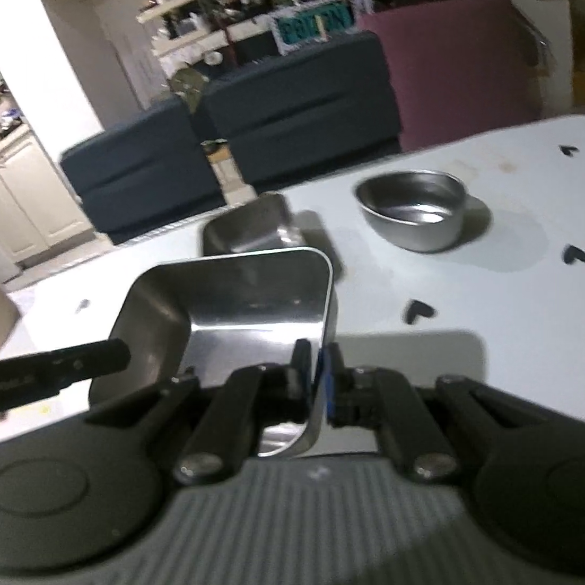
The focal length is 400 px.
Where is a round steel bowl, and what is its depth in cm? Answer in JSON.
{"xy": [417, 210], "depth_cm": 40.9}
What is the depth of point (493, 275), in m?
0.328
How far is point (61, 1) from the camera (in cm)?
141.6
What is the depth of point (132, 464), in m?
0.052
